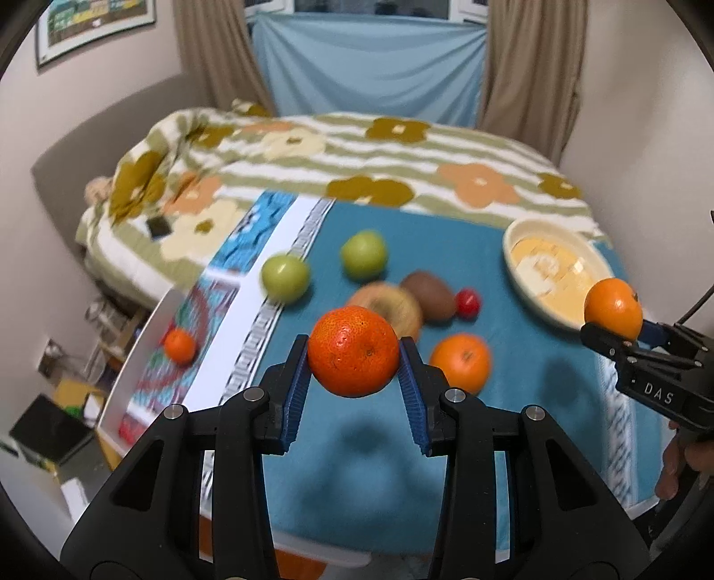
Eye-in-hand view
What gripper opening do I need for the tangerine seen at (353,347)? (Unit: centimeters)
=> around 3.5 centimeters
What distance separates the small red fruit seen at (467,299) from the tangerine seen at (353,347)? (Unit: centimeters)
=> around 20.8 centimeters
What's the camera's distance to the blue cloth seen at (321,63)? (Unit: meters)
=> around 1.203 meters
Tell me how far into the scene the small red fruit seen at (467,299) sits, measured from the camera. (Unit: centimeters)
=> around 26.7 centimeters
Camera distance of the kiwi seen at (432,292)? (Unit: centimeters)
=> around 26.3 centimeters
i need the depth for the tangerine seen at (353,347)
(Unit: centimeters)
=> around 9.6 centimeters
